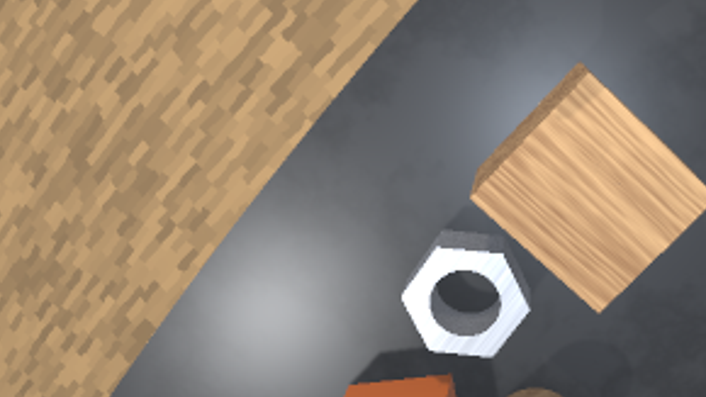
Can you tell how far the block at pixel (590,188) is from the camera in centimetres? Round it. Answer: ~22 cm.
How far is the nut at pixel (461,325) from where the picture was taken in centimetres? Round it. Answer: ~28 cm.
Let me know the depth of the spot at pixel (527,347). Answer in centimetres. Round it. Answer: ~28 cm.
